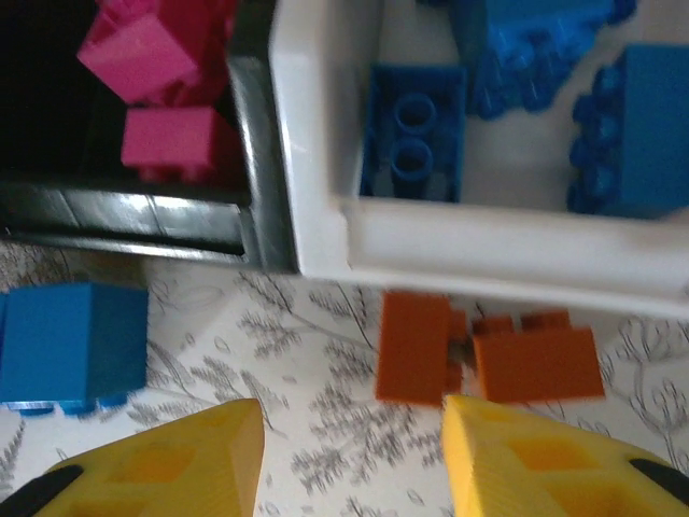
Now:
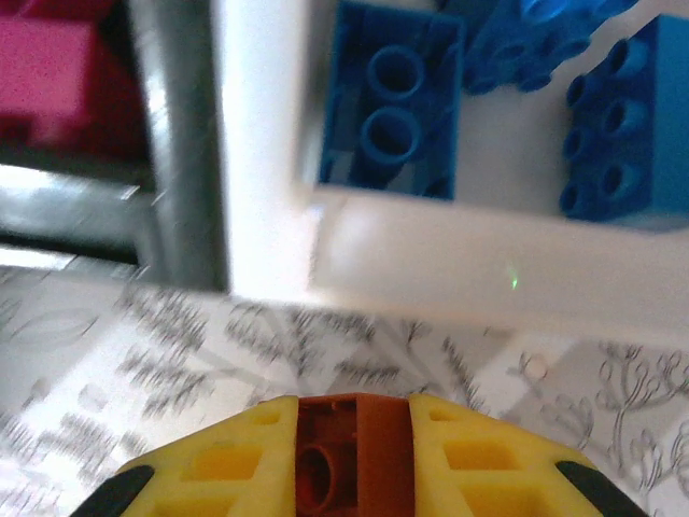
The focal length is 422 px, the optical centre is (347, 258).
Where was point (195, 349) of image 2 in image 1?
[286, 312]
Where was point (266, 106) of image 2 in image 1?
[306, 154]
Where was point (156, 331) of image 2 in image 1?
[259, 299]
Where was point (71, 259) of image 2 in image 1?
[203, 252]
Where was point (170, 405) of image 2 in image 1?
[272, 351]
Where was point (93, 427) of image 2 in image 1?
[221, 365]
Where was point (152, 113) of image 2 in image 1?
[248, 159]
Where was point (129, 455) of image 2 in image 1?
[246, 385]
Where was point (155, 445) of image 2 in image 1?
[263, 379]
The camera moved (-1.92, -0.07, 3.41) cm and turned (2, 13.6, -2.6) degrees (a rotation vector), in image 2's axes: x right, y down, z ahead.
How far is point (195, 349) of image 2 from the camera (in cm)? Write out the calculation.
Same point in image 1: (286, 312)
Lens distortion: small
Without the rotation = (286, 312) rotated by (-2, -13.6, 2.6) degrees = (174, 326)
Disparity in y = 326 − 349 = -23 px
Pixels from centre = 326 − 258 = 68 px
Depth = (focal length × move down − pixels from centre × move ahead) ÷ disparity = (422 × (-0.07) − 68 × 3.41) ÷ (-23) = (-29.54 − 231.88) ÷ (-23) = -261.42 ÷ (-23) = 11.4 cm
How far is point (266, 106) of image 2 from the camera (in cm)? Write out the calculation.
Same point in image 1: (306, 154)
Lens distortion: small
Without the rotation = (306, 154) rotated by (-2, -13.6, 2.6) degrees = (206, 160)
Disparity in x = 206 − 266 = -60 px
Pixels from centre = 206 − 347 = -141 px
Depth = (focal length × move right − pixels from centre × move ahead) ÷ disparity = (422 × (-1.92) − (-141) × 3.41) ÷ (-60) = (-810.24 − (-480.81)) ÷ (-60) = -329.43 ÷ (-60) = 5.5 cm
